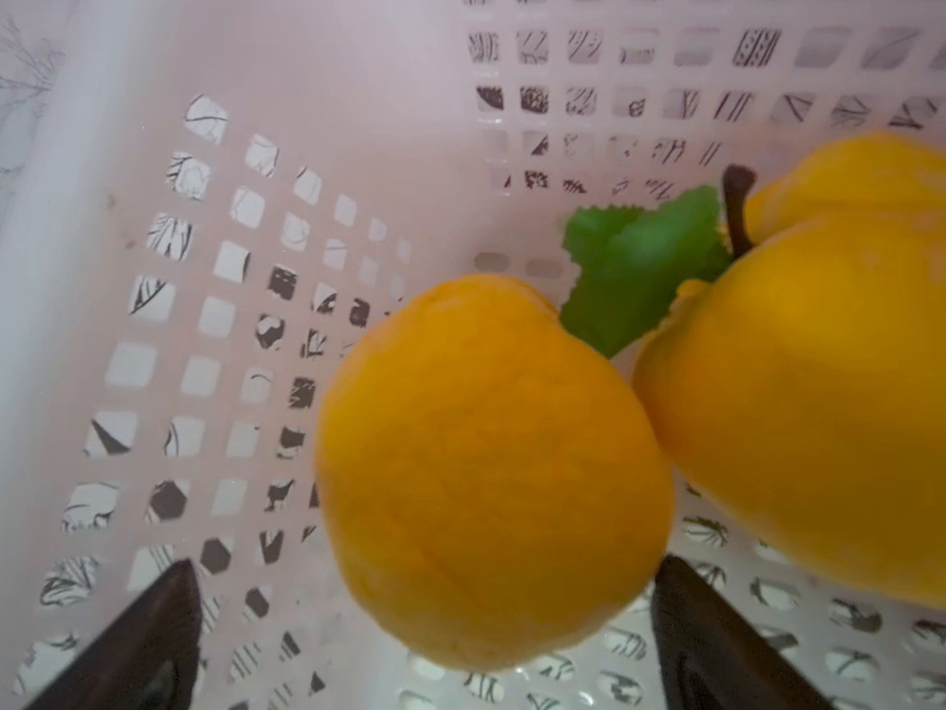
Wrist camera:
Question: Sliding the larger yellow fruit at (899, 396) toward the peach? Push it left or right, as the camera sees it?
Answer: left

Question: In image pixels, stepping by dx = x of the peach minus x of the larger yellow fruit at (899, 396) moves you which way, right or left?
Answer: left

